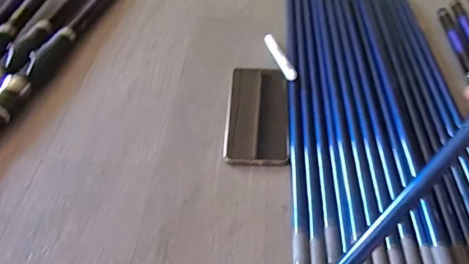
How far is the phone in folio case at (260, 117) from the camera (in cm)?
47.6
